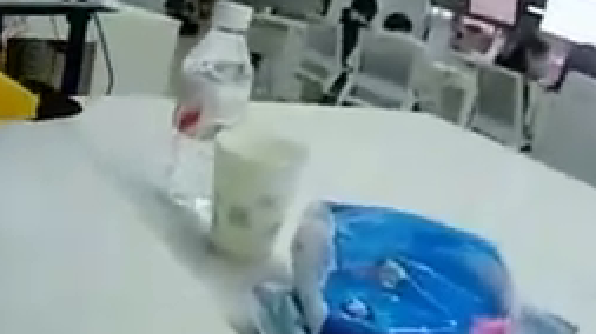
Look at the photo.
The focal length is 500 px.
Prompt: If I poke the left side of the white paper cup @ [257, 165], as seen in the image, does it move closer to the blue pack @ [408, 290]?
Response: yes

Prompt: A curtain drawn sideways across the camera's view hides the blue pack @ [408, 290] sooner than the white paper cup @ [257, 165]. Was it drawn from the right or left?
Response: right

